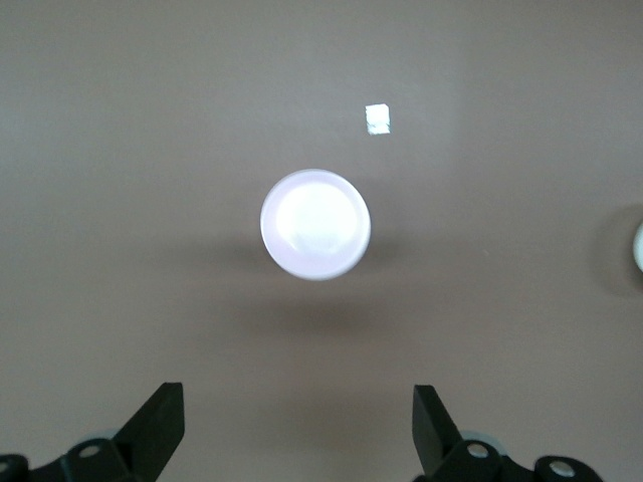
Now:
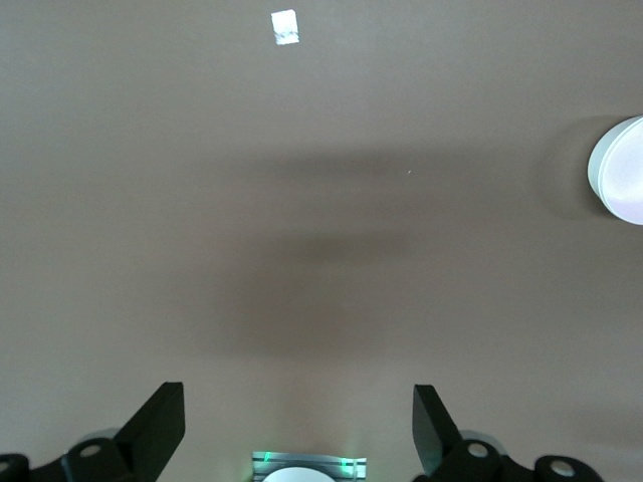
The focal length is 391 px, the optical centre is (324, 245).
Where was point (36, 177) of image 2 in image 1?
[99, 250]
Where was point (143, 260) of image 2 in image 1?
[200, 341]
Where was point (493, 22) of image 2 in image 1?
[562, 124]
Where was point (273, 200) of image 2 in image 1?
[350, 279]
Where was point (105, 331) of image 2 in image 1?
hidden
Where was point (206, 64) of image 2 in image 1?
[298, 148]
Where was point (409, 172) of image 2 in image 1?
[485, 253]
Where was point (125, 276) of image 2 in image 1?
[176, 359]
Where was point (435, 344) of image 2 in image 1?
[505, 432]
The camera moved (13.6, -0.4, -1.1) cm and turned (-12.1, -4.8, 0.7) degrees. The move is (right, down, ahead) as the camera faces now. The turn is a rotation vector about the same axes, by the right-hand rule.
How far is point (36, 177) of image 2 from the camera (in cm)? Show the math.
Match in image 1: (99, 250)
Lens distortion: small
Corrected for the turn = (99, 250) rotated by (12.1, 4.8, -0.7) degrees = (137, 170)
Shift in x = 137 − 36 = 101 px
Pixels from centre = 137 − 324 = -187 px
Depth = (focal length × move right − pixels from centre × move ahead) ÷ shift = (391 × 13.6 − (-187) × (-1.1)) ÷ 101 = (5317.6 − 205.7) ÷ 101 = 5111.9 ÷ 101 = 50.6 cm
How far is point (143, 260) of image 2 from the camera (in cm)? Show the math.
Match in image 1: (200, 341)
Lens distortion: small
Corrected for the turn = (200, 341) rotated by (12.1, 4.8, -0.7) degrees = (239, 257)
Shift in x = 239 − 143 = 96 px
Pixels from centre = 239 − 324 = -85 px
Depth = (focal length × move right − pixels from centre × move ahead) ÷ shift = (391 × 13.6 − (-85) × (-1.1)) ÷ 96 = (5317.6 − 93.5) ÷ 96 = 5224.1 ÷ 96 = 54.4 cm
